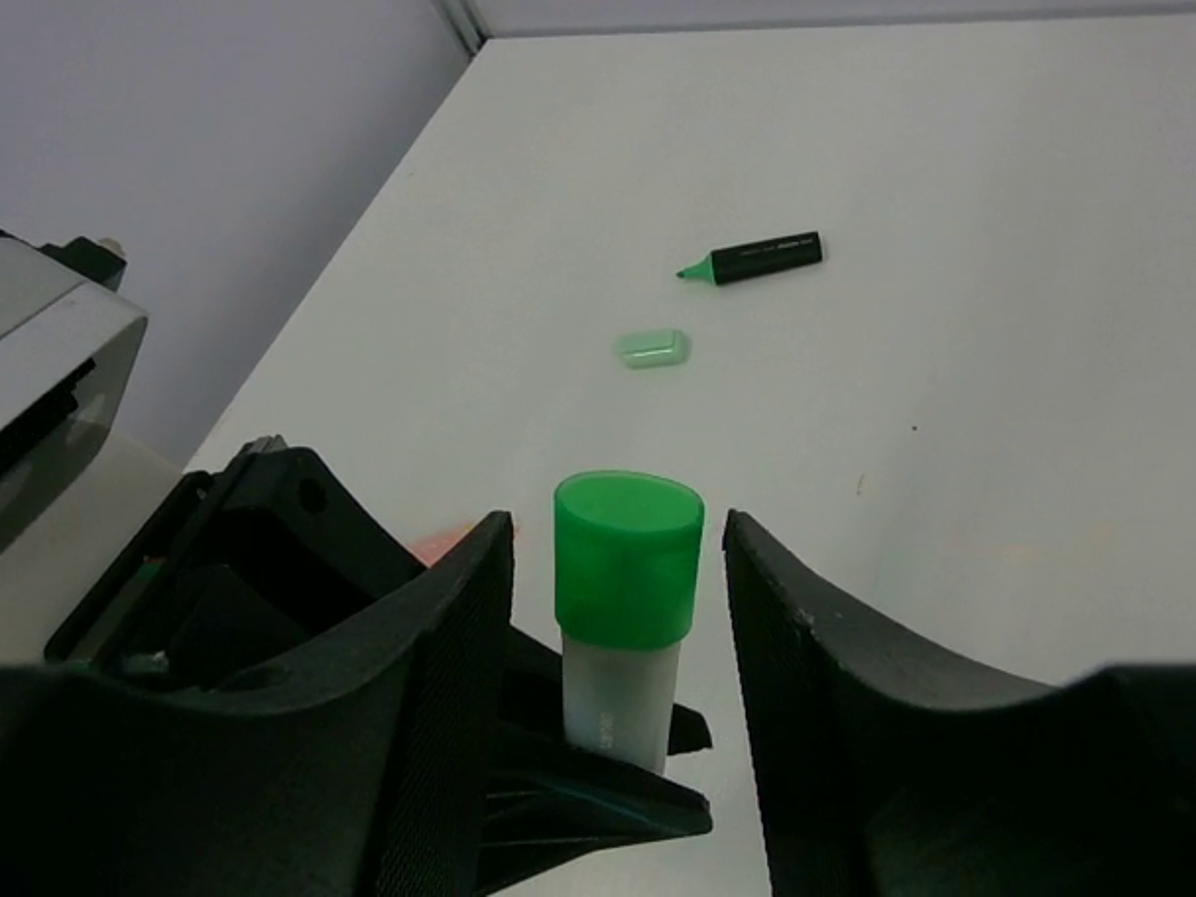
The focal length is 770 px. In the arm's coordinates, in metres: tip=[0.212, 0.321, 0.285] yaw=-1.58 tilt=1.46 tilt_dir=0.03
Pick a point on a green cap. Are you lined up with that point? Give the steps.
Green cap: pixel (626, 528)
Where the gripper would land, going straight down: (616, 534)
Offset right in the image: about 0.005 m
Offset up in the image: about -0.005 m
Image right, in the arm's axes = (cos(yaw), sin(yaw)) = (cos(-1.58), sin(-1.58)) = (-0.009, -1.000)
Image up, in the arm's axes = (-sin(yaw), cos(yaw)) = (1.000, -0.009)
Move = offset right * image right + offset up * image up = 0.005 * (-0.009, -1.000) + (-0.005) * (1.000, -0.009) = (-0.005, -0.005) m
Goal = tip + move = (0.212, 0.321) + (-0.005, -0.005) = (0.207, 0.316) m
Length of the move = sqrt((-0.005)^2 + (-0.005)^2) = 0.007 m
Lined up (within 0.02 m)? 0.007 < 0.02, so yes
